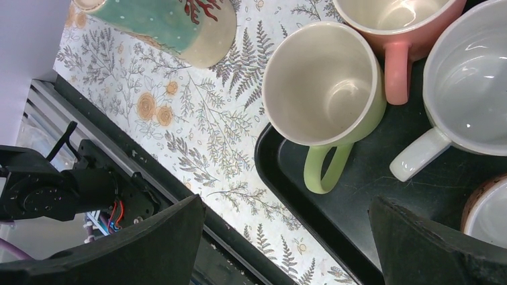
Estimate the left/right move needed to align the gripper with the green mug at <189, 27>.
Answer: 0.098 metres to the left.
Is the pink mug at <402, 19> positioned to the left or right of the gripper in this frame?
Answer: Right.
Quick check: fingertips to the green mug at <189, 27>, along the approach axis, how far?
Answer: 0.209 metres.
Along the approach axis only, how far from the fingertips to the pink mug at <402, 19>?
Answer: 0.181 metres.
